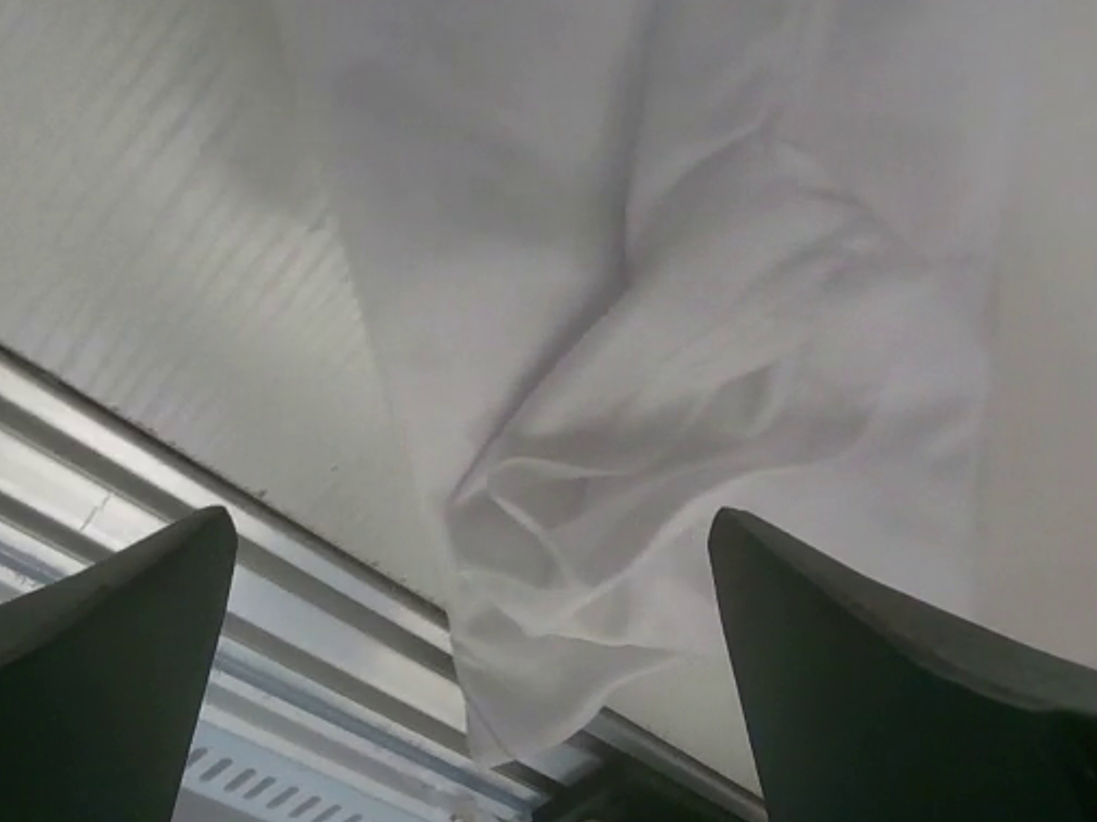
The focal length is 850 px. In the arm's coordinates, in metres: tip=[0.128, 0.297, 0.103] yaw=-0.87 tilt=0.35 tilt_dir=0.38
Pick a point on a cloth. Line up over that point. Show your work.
Cloth: at (669, 161)
Going straight down, the gripper lands at: (429, 323)
Gap right in the image ≈ 0.053 m
Gap up in the image ≈ 0.046 m
Image right, in the arm's axes = (cos(yaw), sin(yaw)) = (cos(-0.87), sin(-0.87)) = (0.645, -0.764)
Image up, in the arm's axes = (-sin(yaw), cos(yaw)) = (0.764, 0.645)
Move = gap right × image right + gap up × image up = 0.053 × (0.645, -0.764) + 0.046 × (0.764, 0.645) = (0.069, -0.011) m
Goal = tip + move = (0.128, 0.297) + (0.069, -0.011) = (0.197, 0.286) m
Distance to move = √(0.069² + (-0.011)²) = 0.070 m
Lined up already (within 0.02 m)? 0.070 ≥ 0.02, so no
